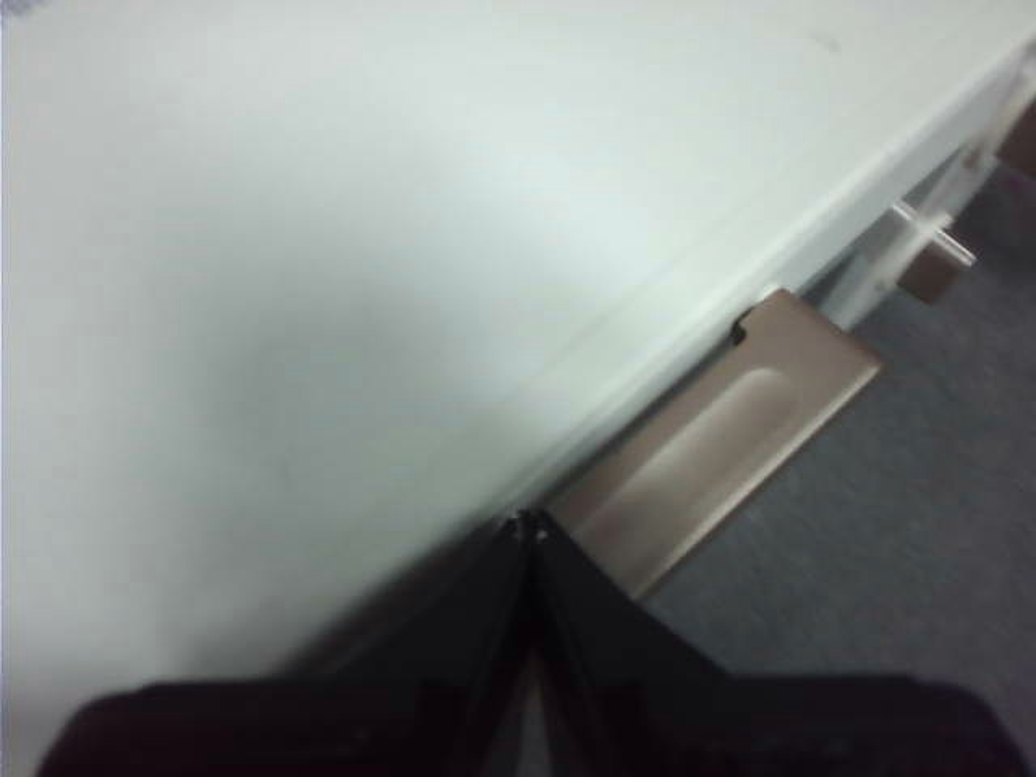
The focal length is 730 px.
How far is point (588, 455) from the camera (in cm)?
13.4
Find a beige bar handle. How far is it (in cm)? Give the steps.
Pixel: (711, 445)
Opposite edges: (675, 398), (759, 484)
Apparent span = sqrt((759 - 675)^2 + (484 - 398)^2) = 120 px
Real span: about 2.1 cm
Depth = focal length * real span / apparent span = 730 * 2.1 / 120 = 12.8 cm
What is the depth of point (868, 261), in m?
0.25
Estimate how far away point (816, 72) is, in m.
0.15
